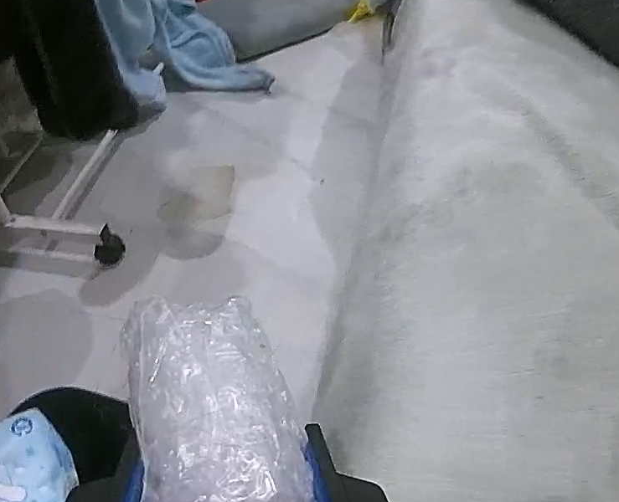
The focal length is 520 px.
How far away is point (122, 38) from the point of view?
35.95 inches

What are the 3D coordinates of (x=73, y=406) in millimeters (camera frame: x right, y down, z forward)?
(-169, 111, 330)

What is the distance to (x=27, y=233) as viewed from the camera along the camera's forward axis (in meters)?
0.76

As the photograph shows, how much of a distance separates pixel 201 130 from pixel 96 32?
56.5cm

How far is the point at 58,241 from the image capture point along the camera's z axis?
816 millimetres

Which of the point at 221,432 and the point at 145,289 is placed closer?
the point at 221,432

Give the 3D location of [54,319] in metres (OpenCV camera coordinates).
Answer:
(-0.386, 0.099, 0.707)

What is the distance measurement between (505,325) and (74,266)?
2.446ft

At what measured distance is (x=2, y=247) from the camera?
31.46 inches

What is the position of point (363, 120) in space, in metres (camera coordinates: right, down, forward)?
(0.117, -0.271, 1.042)

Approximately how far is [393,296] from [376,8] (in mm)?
733

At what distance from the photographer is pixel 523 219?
0.23 meters

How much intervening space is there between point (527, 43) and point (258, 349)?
0.36 metres

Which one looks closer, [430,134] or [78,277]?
[430,134]

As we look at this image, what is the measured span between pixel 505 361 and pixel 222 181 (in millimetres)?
784

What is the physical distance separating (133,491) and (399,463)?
11.1 cm

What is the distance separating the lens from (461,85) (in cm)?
32.7

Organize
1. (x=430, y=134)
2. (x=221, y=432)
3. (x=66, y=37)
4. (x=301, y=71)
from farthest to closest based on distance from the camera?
(x=301, y=71), (x=66, y=37), (x=430, y=134), (x=221, y=432)

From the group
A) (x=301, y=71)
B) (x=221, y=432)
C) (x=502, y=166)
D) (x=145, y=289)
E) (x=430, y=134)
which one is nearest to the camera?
(x=221, y=432)

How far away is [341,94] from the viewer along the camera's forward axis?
1109 mm

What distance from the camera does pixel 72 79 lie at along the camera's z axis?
0.48 m

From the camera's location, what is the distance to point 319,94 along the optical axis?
43.82 inches

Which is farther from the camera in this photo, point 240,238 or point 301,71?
point 301,71
